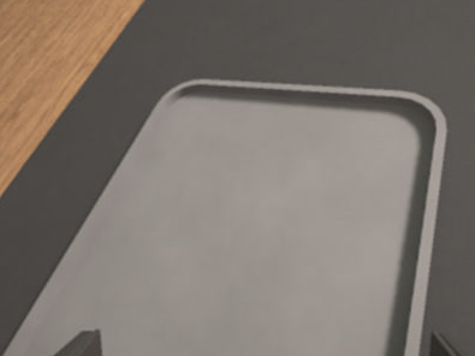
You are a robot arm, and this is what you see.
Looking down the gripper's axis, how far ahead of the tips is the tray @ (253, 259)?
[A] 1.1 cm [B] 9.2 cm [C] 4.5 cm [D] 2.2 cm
B
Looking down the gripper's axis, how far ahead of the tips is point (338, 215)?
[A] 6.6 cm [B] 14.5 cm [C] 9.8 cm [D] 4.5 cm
C
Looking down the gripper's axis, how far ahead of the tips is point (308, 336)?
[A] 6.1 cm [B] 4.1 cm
A
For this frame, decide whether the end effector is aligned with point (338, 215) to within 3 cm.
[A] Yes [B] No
B
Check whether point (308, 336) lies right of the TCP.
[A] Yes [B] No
A
